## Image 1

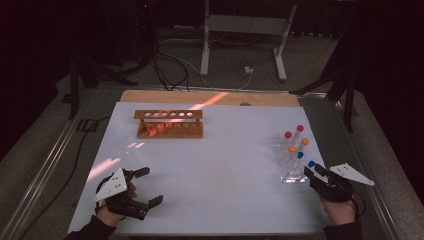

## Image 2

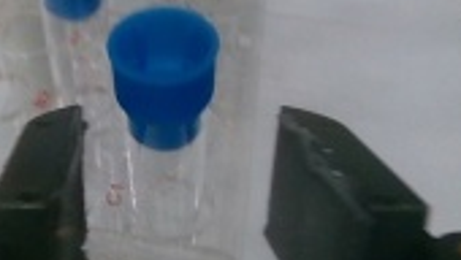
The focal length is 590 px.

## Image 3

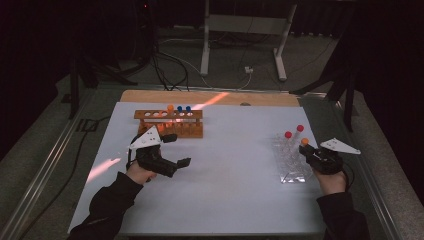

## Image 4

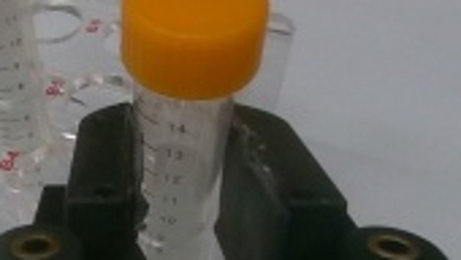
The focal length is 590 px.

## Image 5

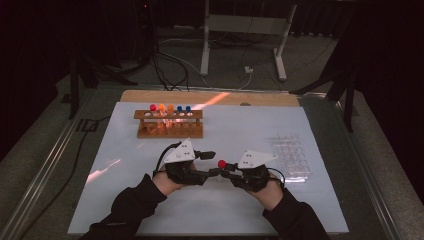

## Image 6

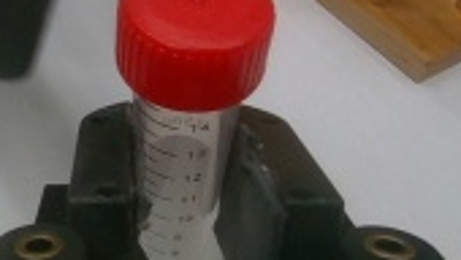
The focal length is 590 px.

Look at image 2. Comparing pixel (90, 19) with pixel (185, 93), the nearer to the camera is pixel (185, 93).
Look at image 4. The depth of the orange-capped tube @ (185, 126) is 7 centimeters.
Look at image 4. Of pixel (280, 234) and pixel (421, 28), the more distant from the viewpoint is pixel (421, 28).
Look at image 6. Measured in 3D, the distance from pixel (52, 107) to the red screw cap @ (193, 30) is 21 centimeters.
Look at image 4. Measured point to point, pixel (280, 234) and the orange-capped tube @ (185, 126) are 2 centimeters apart.
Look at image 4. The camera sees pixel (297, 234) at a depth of 8 centimeters.
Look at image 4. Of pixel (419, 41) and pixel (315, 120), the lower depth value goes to pixel (315, 120).
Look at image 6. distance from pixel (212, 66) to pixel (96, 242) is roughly 3 centimeters
